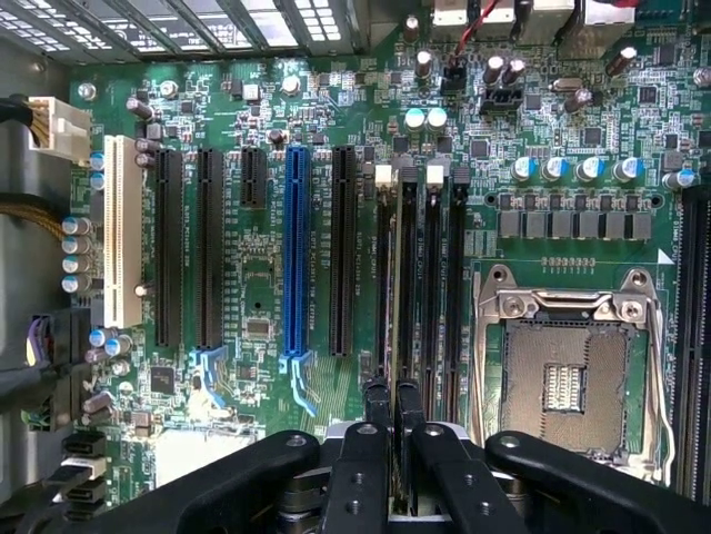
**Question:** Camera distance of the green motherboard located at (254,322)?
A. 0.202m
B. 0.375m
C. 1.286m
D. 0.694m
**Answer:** A.

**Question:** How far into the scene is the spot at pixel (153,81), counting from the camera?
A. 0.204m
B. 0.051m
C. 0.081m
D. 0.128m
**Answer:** A.

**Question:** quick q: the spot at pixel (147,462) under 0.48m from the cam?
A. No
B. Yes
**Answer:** B.

